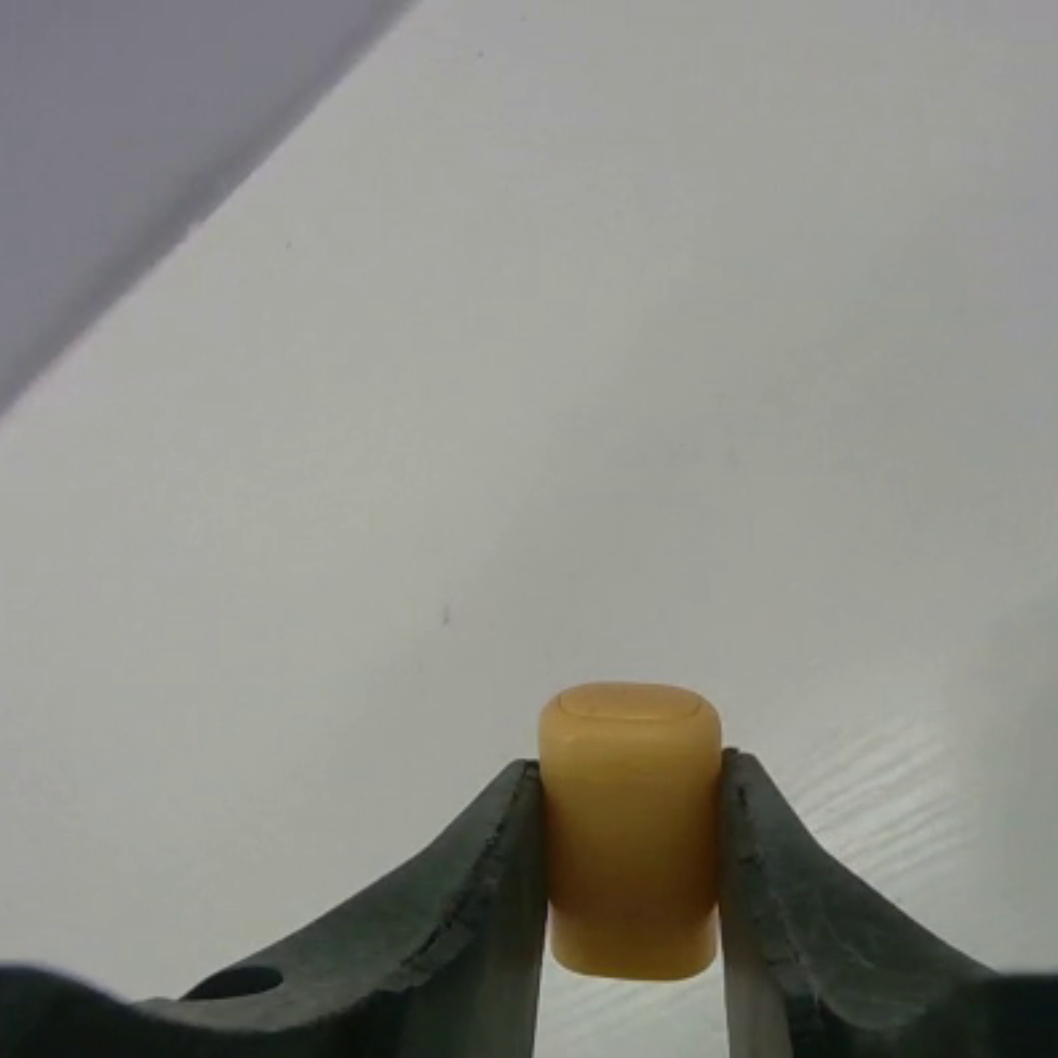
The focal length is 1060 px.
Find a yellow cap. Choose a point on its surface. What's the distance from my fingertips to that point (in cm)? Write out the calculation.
Where the fingertips would meet: pixel (636, 786), depth ≈ 14.9 cm
Yellow cap: pixel (629, 754), depth ≈ 12.7 cm
Ahead = object depth - fingertip depth = 12.7 - 14.9 = -2.2 cm
Right of the fingertips ≈ 0.0 cm
Down from the fingertips ≈ -0.7 cm
Straight-line distance = √(ahead² + right² + down²) = √((-2.2)² + 0.0² + (-0.7)²) = 2.3 cm
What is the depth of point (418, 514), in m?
0.352
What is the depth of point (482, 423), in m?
0.343
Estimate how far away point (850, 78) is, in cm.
29.6
